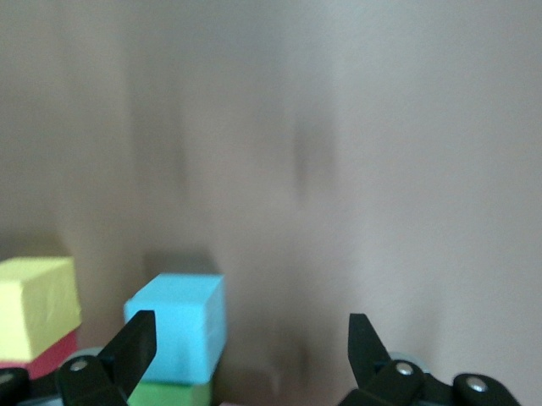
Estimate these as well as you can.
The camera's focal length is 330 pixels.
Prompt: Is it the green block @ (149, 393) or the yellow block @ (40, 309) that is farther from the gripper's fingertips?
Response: yellow block

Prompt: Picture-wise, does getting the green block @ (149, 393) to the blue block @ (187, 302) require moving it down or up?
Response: up

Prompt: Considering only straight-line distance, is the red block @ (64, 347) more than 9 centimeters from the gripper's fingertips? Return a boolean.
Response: true

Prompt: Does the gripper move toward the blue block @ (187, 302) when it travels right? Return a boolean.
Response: false

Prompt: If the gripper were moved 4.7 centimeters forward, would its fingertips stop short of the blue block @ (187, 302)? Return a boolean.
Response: true

